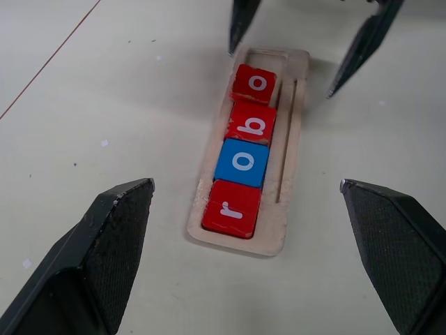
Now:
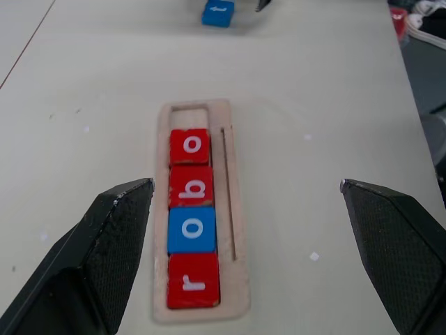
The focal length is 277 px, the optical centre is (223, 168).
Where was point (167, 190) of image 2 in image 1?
[227, 121]
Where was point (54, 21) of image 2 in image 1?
out of view
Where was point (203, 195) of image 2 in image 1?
[261, 133]
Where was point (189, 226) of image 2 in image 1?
[240, 158]
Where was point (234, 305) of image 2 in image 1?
[266, 243]
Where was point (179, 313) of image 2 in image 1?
[211, 235]
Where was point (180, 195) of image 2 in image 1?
[239, 128]
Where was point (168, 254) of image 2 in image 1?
[214, 179]
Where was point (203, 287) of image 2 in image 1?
[239, 217]
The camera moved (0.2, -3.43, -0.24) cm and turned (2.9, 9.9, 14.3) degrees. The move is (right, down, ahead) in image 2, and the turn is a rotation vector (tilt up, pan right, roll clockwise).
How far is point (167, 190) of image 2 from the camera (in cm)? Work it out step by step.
In image 1: (227, 121)
Lens distortion: small
Corrected for the turn = (227, 121) rotated by (-2.9, -9.9, -14.3) degrees = (169, 141)
Shift in y = 141 - 190 = -49 px
Pixels from centre = 141 - 168 = -27 px
Depth = (focal length * move down - pixels from centre * move ahead) / shift = (277 * (-3.43) - (-27) * (-0.24)) / (-49) = (-950.11 - 6.48) / (-49) = -956.59 / (-49) = 19.5 cm
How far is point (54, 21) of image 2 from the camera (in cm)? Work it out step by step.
In image 1: out of view, so can't triangulate
Depth ≈ 30.1 cm
